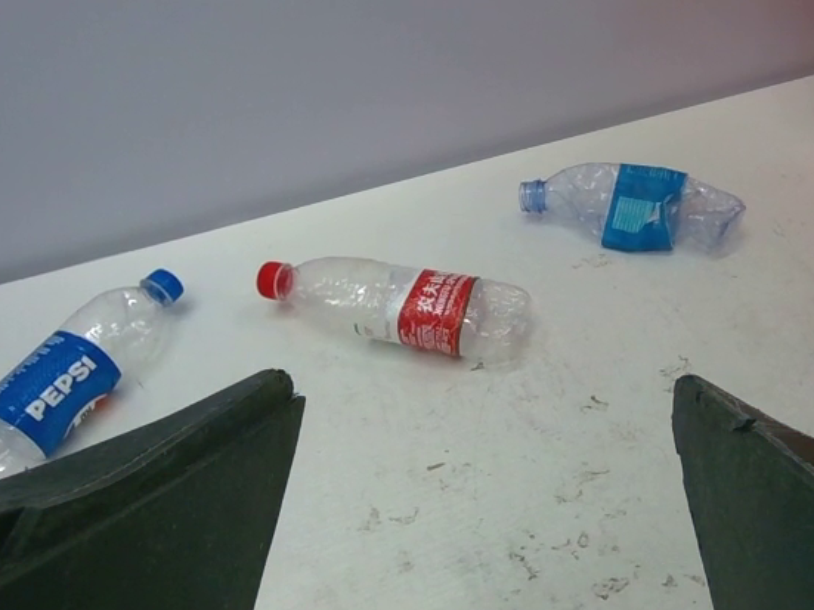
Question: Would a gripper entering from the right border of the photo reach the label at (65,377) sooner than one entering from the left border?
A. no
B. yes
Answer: A

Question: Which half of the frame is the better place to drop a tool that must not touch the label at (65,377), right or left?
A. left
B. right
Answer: B

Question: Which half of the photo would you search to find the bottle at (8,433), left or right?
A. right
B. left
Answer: B

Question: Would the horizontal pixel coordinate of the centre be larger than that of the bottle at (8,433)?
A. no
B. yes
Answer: B

